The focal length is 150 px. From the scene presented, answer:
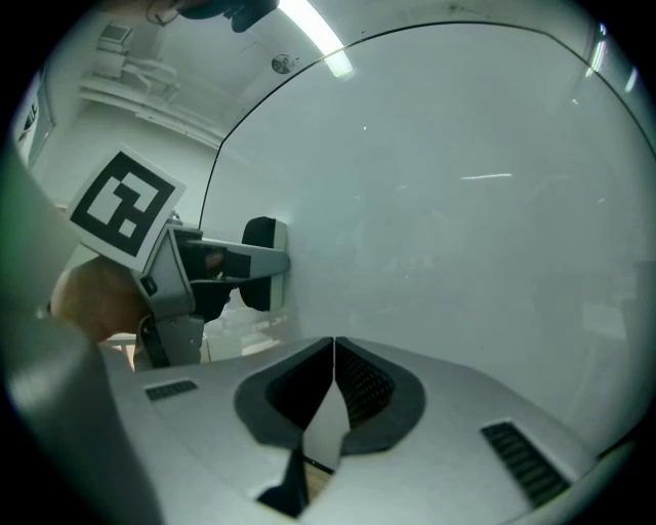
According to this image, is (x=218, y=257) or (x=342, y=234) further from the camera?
(x=342, y=234)

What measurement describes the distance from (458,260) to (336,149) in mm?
173

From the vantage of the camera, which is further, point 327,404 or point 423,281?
point 327,404

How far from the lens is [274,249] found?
15.8 centimetres

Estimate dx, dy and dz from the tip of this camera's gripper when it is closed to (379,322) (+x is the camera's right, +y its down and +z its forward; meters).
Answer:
(0.048, -0.002, 0.014)

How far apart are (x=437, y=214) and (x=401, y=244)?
0.037 meters

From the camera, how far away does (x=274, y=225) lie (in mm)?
170

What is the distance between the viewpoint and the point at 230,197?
0.306 meters

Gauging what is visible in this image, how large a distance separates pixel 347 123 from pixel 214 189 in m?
0.453

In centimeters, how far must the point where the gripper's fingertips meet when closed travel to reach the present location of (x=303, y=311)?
5.9

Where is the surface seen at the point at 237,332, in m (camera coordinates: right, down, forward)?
(-0.164, 0.127, 0.236)

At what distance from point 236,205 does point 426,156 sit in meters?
0.327

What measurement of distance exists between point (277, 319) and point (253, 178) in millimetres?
252

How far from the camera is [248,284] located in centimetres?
17.3

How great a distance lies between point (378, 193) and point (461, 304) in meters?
0.114

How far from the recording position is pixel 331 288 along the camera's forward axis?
0.482 feet

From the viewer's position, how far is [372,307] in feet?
0.409

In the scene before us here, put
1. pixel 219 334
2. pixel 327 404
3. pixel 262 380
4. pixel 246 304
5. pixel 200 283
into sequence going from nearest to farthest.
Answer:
1. pixel 262 380
2. pixel 200 283
3. pixel 327 404
4. pixel 246 304
5. pixel 219 334

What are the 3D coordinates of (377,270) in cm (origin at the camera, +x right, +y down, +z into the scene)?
(4.0, 0.8, 12.6)

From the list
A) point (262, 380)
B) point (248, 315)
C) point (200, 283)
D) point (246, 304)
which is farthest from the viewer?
point (248, 315)

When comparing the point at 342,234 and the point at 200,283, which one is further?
the point at 342,234

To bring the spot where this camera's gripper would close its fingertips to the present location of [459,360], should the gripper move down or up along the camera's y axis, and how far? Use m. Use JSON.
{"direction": "down", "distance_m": 0.022}

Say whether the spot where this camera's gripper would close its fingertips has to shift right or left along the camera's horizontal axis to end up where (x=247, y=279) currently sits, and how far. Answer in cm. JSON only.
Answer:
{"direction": "left", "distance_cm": 6.8}

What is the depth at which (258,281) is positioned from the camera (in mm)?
168

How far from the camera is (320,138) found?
178 millimetres

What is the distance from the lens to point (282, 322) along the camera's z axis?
0.582 feet

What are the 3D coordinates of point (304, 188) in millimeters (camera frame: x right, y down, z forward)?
(-31, -90, 180)
